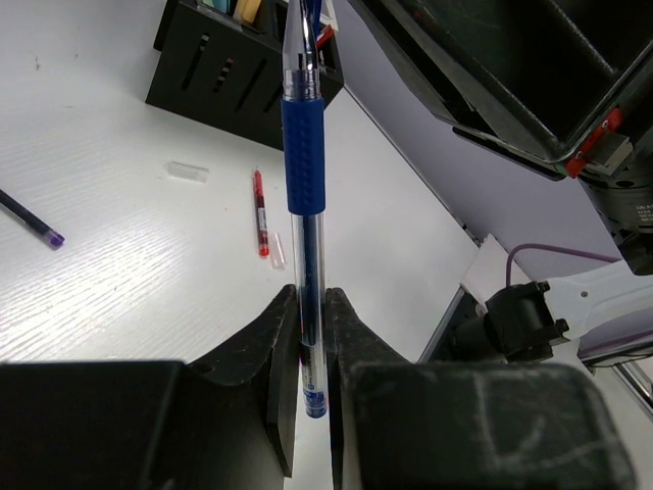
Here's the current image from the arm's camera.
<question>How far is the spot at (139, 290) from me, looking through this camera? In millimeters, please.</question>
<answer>341 mm.</answer>
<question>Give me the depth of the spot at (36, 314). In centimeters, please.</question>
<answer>29.0 cm.</answer>
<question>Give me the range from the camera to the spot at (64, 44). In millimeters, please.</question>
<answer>414 mm.</answer>
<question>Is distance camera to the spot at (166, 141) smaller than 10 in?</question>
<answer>Nope.</answer>
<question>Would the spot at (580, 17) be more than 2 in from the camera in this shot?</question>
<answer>Yep.</answer>
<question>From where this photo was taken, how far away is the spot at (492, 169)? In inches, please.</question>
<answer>27.6 in.</answer>
